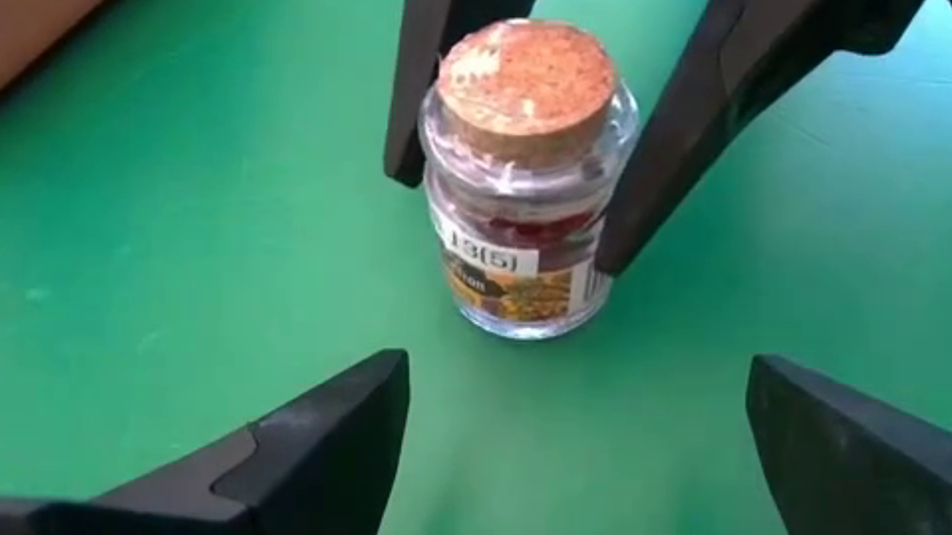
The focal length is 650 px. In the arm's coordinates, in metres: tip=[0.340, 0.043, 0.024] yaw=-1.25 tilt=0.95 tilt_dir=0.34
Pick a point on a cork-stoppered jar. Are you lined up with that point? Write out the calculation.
Cork-stoppered jar: pixel (523, 185)
Going straight down, the gripper lands at: (574, 447)
Offset right in the picture ≈ -0.009 m
Offset up in the picture ≈ 0.022 m
Picture right, in the arm's axes = (cos(yaw), sin(yaw)) = (cos(-1.25), sin(-1.25)) = (0.315, -0.949)
Picture up, in the arm's axes = (-sin(yaw), cos(yaw)) = (0.949, 0.315)
Move = offset right × picture right + offset up × picture up = -0.009 × (0.315, -0.949) + 0.022 × (0.949, 0.315) = (0.018, 0.015) m
Goal = tip + move = (0.340, 0.043) + (0.018, 0.015) = (0.358, 0.058) m
Length of the move = √(0.018² + 0.015²) = 0.023 m
Lined up (within 0.02 m)? 0.023 ≥ 0.02, so no
